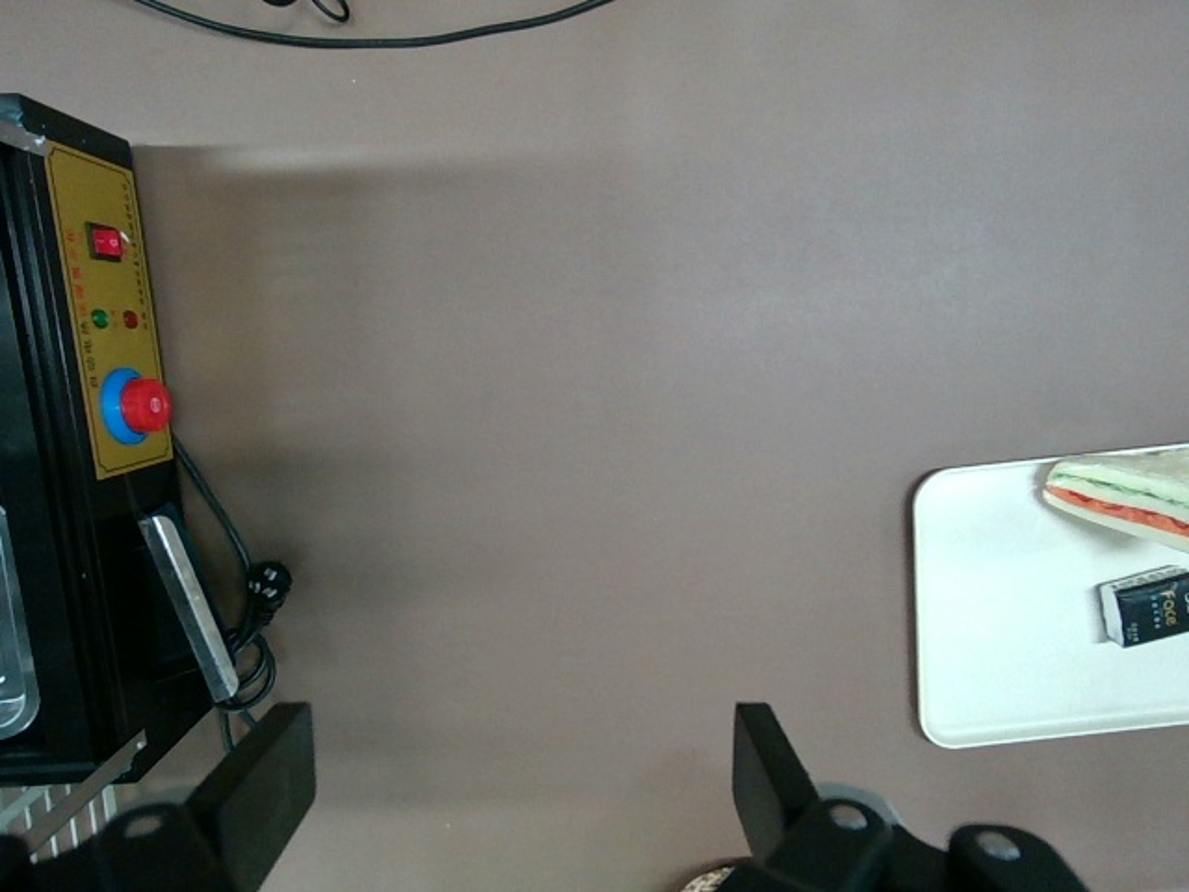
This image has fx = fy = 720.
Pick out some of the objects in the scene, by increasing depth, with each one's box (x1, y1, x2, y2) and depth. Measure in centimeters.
1. black yellow electric appliance: [0, 95, 212, 786], 44.6 cm
2. sandwich: [1042, 448, 1189, 552], 53.2 cm
3. small black box: [1100, 567, 1189, 647], 58.9 cm
4. white rectangular tray: [914, 459, 1189, 747], 61.5 cm

